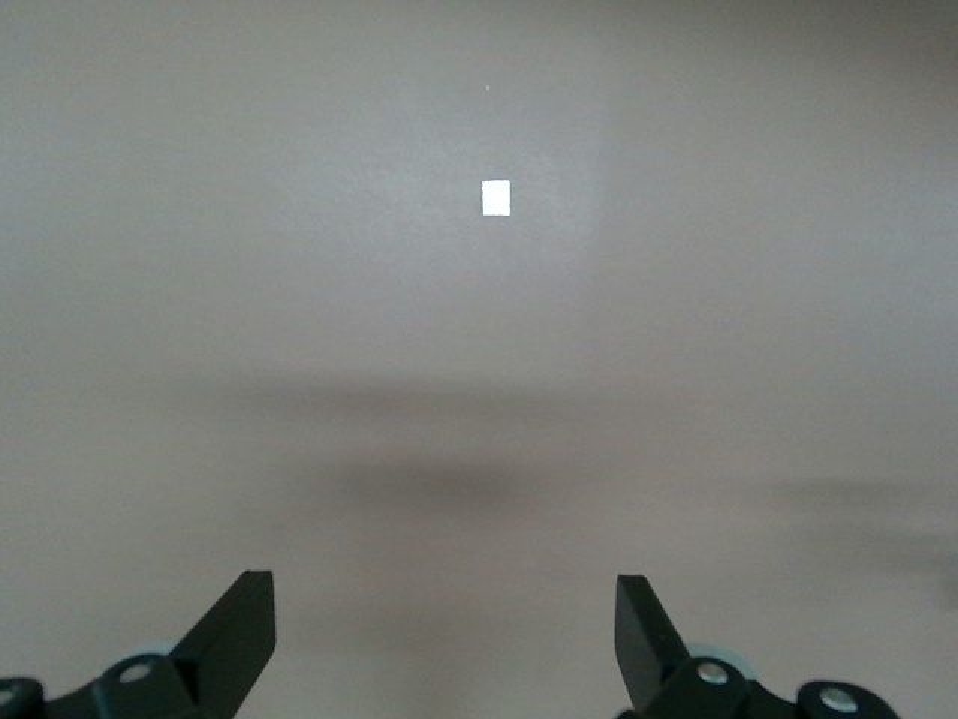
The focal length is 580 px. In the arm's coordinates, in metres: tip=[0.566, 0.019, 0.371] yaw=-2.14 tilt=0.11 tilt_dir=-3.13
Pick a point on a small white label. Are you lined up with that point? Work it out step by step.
Small white label: pixel (497, 190)
Spot straight below the gripper: (447, 359)
Gap right in the picture ~ 0.050 m
Gap up in the picture ~ 0.151 m
Picture right, in the arm's axes = (cos(yaw), sin(yaw)) = (cos(-2.14), sin(-2.14)) = (-0.539, -0.842)
Picture up, in the arm's axes = (-sin(yaw), cos(yaw)) = (0.842, -0.539)
Move = gap right * picture right + gap up * picture up = 0.050 * (-0.539, -0.842) + 0.151 * (0.842, -0.539) = (0.100, -0.123) m
New position = tip + move = (0.566, 0.019) + (0.100, -0.123) = (0.666, -0.104) m
Distance to move = sqrt(0.100**2 + (-0.123)**2) = 0.159 m
Lined up (within 0.02 m)? 0.159 >= 0.02, so no
